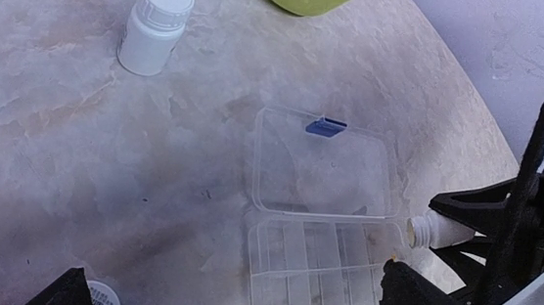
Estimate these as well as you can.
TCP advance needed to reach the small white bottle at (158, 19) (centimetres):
12
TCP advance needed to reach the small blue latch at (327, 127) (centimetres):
15
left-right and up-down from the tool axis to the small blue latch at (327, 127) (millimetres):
right: 67 / down: 24
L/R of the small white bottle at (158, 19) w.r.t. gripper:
left
